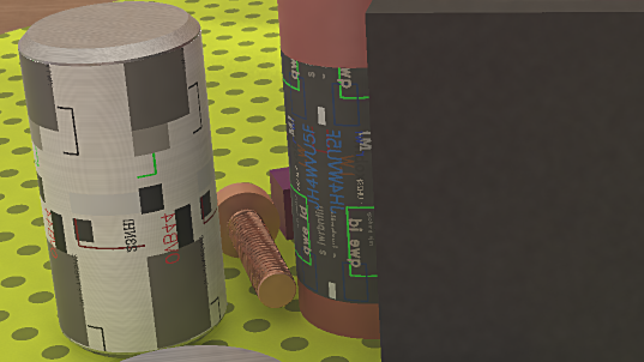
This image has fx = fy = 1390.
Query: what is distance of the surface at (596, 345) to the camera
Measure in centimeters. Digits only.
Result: 34.3
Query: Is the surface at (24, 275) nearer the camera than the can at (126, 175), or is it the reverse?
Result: can at (126, 175)
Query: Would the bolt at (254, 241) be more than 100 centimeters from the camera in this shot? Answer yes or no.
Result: no
